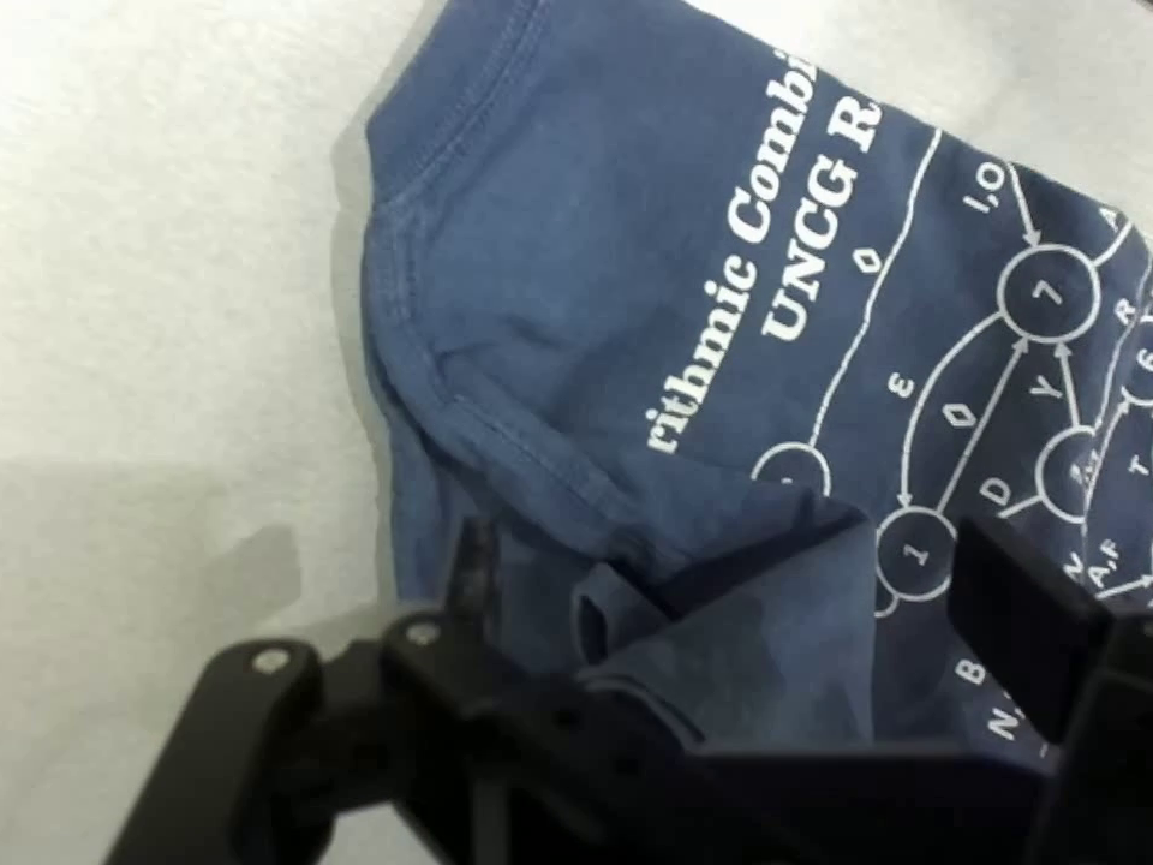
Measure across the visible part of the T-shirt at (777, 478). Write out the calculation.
True size ≈ 17.7 cm
Edges: (663, 717), (943, 134)
Size in the image = √((943 − 663)² + (717 − 134)²) = 647 px
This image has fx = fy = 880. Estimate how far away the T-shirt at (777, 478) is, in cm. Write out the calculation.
Depth = focal length × true size ÷ size in the image = 880 × 17.7 ÷ 647 = 24.1 cm
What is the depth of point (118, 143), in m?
0.217
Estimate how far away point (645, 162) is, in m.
0.228
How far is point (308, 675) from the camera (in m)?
0.106
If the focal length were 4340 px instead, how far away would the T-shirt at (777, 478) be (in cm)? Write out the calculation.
Depth = focal length × true size ÷ size in the image = 4340 × 17.7 ÷ 647 = 118.7 cm
